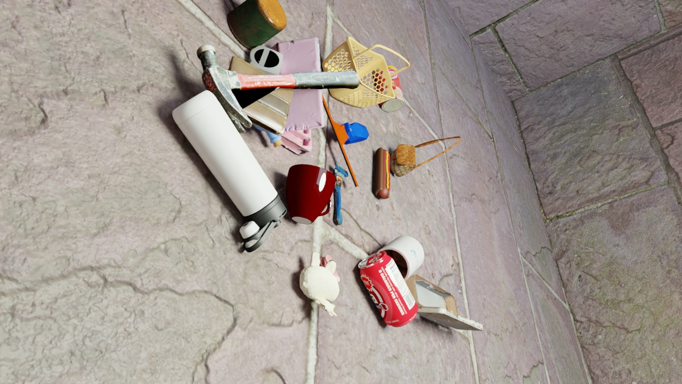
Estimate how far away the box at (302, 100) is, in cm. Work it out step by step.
Endpoints: (295, 39), (306, 152)
Real size ≈ 22.2 cm
Apparent size = √((306 - 295)² + (152 - 39)²) = 114 px
Focal length ≈ 490 px
Distance = focal length · real size / apparent size = 490 · 22.2 / 114 = 95.4 cm
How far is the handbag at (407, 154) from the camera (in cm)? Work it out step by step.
Endpoints: (391, 173), (459, 136)
Real size ≈ 20.0 cm
Apparent size = √((459 - 391)² + (173 - 136)²) = 77 px
Distance = focal length · real size / apparent size = 490 · 20.0 / 77 = 127.3 cm
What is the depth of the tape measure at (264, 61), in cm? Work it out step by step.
Endpoints: (249, 59), (283, 59)
Real size ≈ 6.4 cm
Apparent size = 283 - 249 = 34 px
Distance = focal length · real size / apparent size = 490 · 6.4 / 34 = 92.2 cm
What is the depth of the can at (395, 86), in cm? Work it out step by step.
Endpoints: (394, 66), (385, 111)
Real size ≈ 13.4 cm
Apparent size = √((394 - 385)² + (111 - 66)²) = 46 px
Distance = focal length · real size / apparent size = 490 · 13.4 / 46 = 142.7 cm
